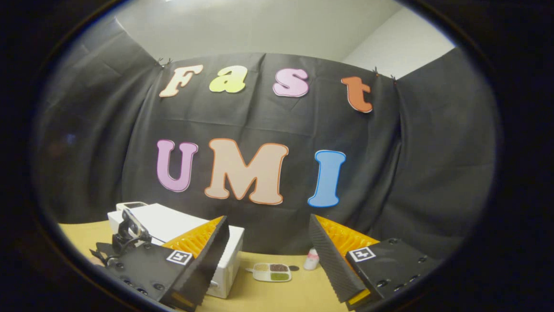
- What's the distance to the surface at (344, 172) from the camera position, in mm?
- I'd estimate 691 mm.
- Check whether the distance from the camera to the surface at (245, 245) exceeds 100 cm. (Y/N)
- N.
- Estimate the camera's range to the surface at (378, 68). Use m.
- Its depth is about 0.825 m.
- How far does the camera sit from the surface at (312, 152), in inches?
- Its depth is about 27.2 in.
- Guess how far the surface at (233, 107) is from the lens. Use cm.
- It's 70.9 cm away.
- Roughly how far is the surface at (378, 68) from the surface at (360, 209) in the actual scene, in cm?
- 117.9 cm
